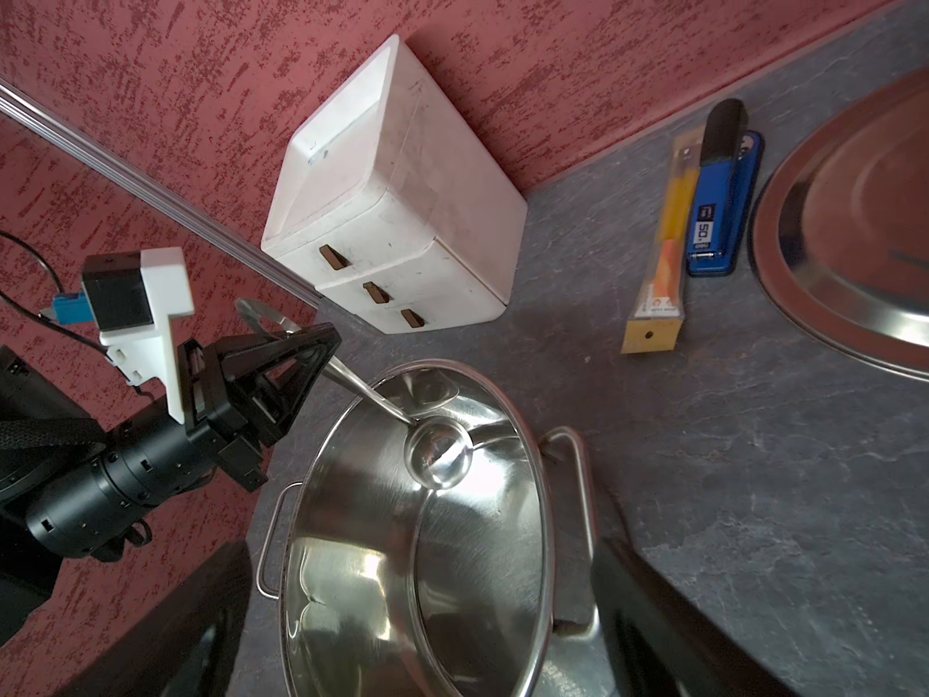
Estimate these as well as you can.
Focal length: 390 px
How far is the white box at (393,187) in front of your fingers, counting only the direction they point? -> ~36.1 cm
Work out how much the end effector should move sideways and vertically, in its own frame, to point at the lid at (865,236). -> 33.3 cm right, then 2.3 cm up
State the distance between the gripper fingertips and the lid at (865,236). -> ~40.7 cm
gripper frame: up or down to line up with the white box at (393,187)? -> up
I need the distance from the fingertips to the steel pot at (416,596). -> ~39.6 cm
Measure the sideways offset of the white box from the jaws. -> 2.6 cm left
